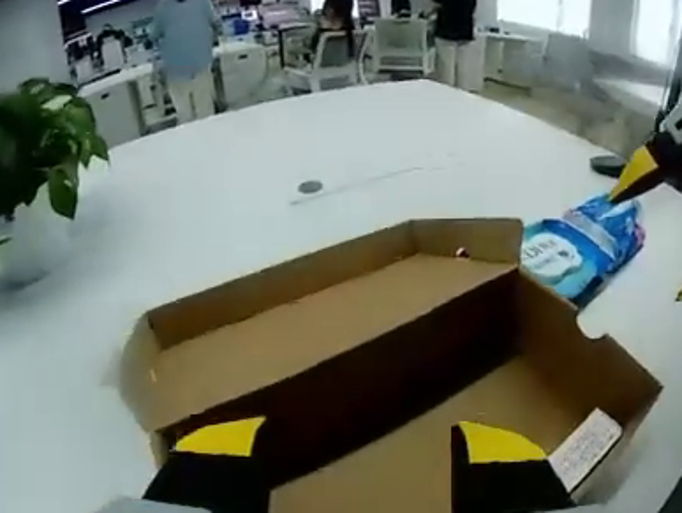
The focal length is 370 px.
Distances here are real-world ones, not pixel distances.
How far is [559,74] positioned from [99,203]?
304.5 cm

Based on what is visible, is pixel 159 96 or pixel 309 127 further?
pixel 159 96

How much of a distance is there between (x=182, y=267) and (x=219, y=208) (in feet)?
0.456

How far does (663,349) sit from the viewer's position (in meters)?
0.280

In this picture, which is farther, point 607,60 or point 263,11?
point 607,60

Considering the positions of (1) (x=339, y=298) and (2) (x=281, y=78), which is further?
(2) (x=281, y=78)

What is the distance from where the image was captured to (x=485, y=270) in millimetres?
283

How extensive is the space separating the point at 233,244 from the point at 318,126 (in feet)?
1.482

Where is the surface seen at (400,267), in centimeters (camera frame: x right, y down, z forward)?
(6.2, 1.1, 38.2)

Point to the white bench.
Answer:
(46, 376)

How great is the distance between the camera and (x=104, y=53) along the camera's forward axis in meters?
3.733

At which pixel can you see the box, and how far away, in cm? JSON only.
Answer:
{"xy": [390, 376], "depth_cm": 25.3}

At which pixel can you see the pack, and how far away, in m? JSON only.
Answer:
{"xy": [584, 247], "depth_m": 0.372}

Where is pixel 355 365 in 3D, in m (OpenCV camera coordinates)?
(0.009, 0.070, 0.231)

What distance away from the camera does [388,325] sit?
241mm

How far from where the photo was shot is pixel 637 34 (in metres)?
2.557

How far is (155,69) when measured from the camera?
90.67 inches

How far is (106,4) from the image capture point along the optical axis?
13.460ft

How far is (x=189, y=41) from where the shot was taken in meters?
2.147

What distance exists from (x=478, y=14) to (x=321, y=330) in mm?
5570

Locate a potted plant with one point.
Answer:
[4, 173]
